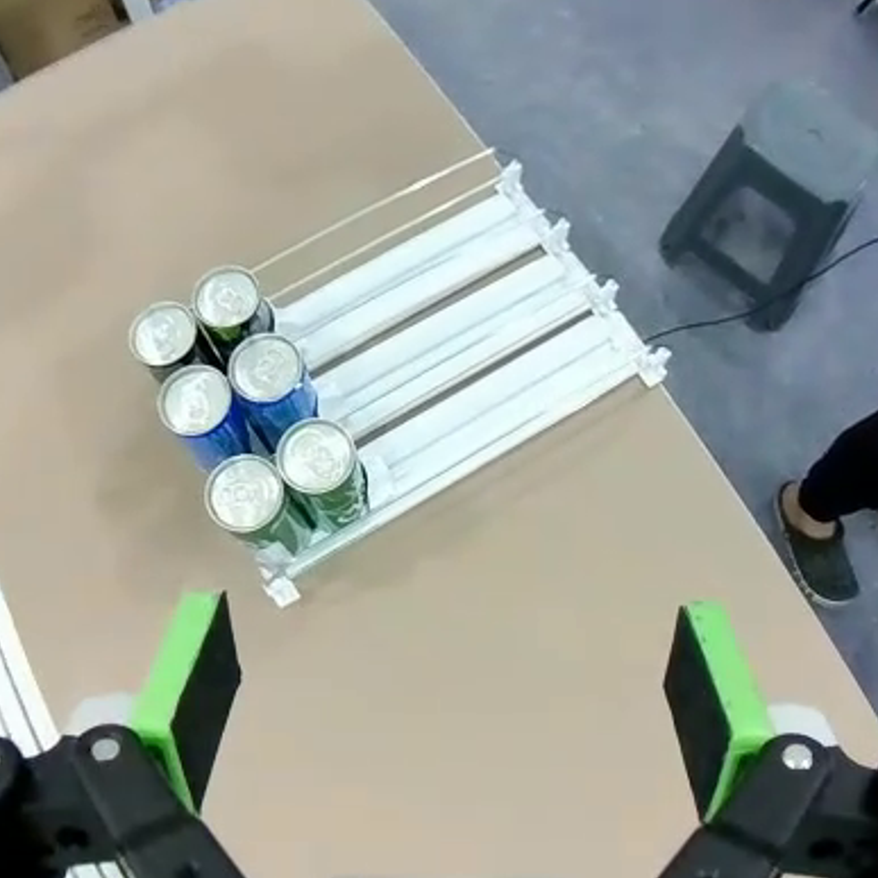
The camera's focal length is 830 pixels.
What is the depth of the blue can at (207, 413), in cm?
62.2
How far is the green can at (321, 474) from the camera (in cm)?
57.5
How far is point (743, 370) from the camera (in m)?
1.62
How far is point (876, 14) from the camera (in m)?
1.94
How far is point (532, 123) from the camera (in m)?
1.94
